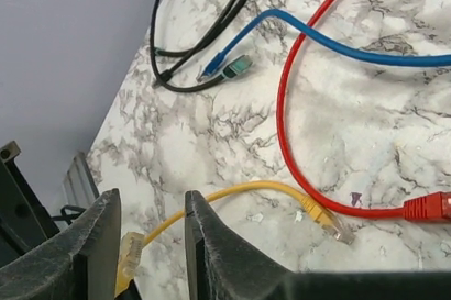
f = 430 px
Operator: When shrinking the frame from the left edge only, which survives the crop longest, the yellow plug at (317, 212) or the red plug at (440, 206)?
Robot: The red plug
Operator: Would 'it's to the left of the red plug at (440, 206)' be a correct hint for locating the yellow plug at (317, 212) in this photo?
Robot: Yes
